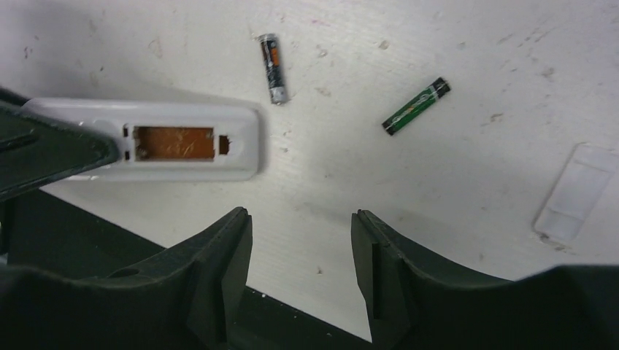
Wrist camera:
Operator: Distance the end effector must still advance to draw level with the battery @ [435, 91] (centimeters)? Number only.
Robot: 6.9
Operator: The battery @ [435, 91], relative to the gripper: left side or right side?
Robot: right
